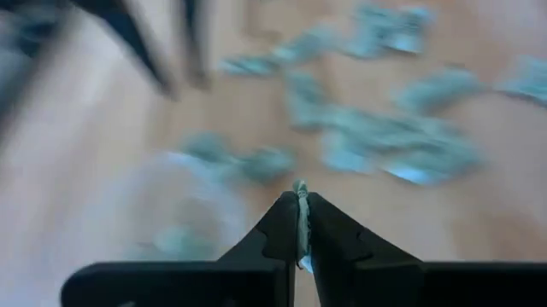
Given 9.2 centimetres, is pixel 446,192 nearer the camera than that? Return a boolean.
false
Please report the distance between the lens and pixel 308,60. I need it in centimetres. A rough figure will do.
27 centimetres.
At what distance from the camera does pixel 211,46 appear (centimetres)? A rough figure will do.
It's roughly 33 centimetres from the lens.
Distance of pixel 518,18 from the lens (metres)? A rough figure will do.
About 0.23 metres.
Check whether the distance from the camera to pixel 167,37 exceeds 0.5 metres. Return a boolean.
false
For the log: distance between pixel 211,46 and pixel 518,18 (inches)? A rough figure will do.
Roughly 12 inches.
